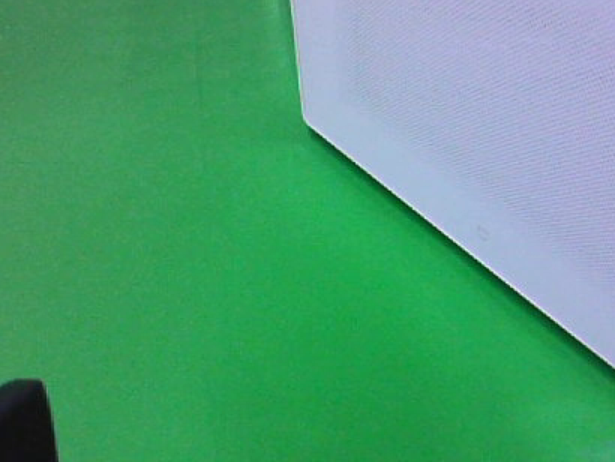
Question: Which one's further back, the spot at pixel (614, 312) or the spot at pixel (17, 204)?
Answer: The spot at pixel (17, 204)

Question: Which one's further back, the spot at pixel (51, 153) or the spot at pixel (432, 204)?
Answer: The spot at pixel (51, 153)

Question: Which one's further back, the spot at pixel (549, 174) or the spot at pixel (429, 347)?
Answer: The spot at pixel (429, 347)

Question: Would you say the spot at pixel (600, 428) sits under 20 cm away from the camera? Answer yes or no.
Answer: No

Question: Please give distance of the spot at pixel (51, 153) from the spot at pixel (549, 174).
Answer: 37.4 cm

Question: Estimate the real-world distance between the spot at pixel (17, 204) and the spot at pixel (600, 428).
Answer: 40.0 cm

